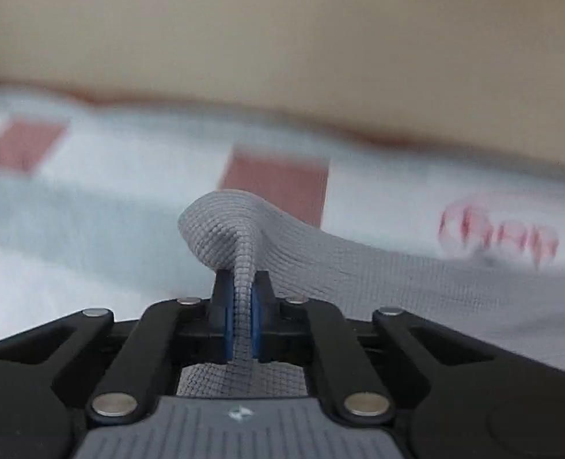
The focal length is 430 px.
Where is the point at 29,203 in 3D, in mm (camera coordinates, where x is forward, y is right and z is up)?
(240, -161, 14)

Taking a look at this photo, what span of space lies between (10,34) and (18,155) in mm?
141

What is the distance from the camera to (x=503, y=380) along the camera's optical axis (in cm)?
6.8

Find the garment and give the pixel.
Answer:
(347, 262)

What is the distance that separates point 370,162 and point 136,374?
0.246 m

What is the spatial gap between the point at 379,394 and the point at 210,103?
0.297 meters

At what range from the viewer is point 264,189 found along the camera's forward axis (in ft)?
0.864

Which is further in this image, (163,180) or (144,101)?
(144,101)

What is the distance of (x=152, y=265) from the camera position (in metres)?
0.219

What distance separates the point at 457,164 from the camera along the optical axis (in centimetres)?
29.6

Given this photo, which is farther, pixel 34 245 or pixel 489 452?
pixel 34 245

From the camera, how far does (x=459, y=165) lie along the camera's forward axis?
29.6cm

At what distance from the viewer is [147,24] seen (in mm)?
294

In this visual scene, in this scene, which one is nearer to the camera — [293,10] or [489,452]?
[489,452]

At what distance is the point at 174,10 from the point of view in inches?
11.16

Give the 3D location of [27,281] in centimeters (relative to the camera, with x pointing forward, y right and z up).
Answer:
(20.1, -13.6, -3.1)

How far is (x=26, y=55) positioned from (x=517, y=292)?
429mm

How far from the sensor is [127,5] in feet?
0.927

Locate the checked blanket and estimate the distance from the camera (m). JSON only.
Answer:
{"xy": [129, 191], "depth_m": 0.254}
